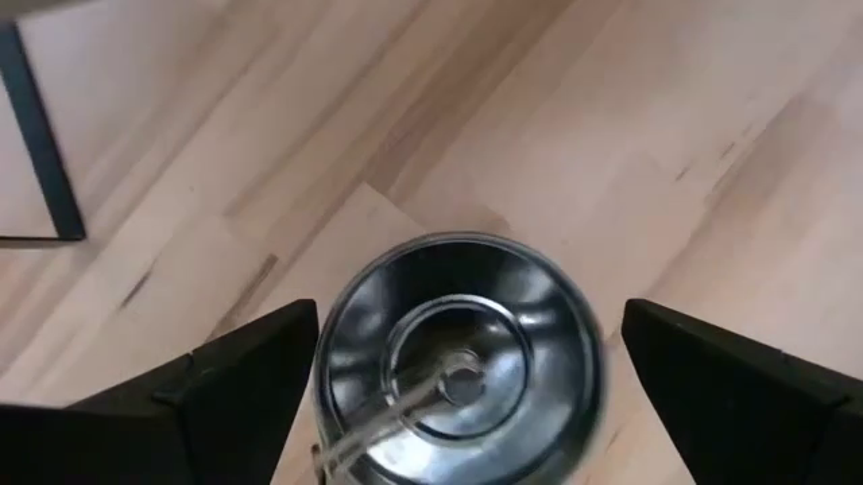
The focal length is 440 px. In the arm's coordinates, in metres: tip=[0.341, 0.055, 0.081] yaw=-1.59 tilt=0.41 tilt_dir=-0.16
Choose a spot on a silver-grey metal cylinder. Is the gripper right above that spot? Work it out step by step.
Silver-grey metal cylinder: pixel (459, 357)
Where the gripper would land: (473, 321)
Error right in the picture ≈ -0.004 m
Error up in the picture ≈ -0.009 m
Picture right, in the arm's axes = (cos(yaw), sin(yaw)) = (cos(-1.59), sin(-1.59)) = (-0.019, -1.000)
Picture up, in the arm's axes = (-sin(yaw), cos(yaw)) = (1.000, -0.019)
Move = error right · picture right + error up · picture up = -0.004 · (-0.019, -1.000) + (-0.009) · (1.000, -0.019) = (-0.009, 0.004) m
Goal = tip + move = (0.341, 0.055) + (-0.009, 0.004) = (0.332, 0.059) m
Length of the move = √((-0.009)² + 0.004²) = 0.010 m
Lined up (within 0.02 m)? 0.010 < 0.02, so yes
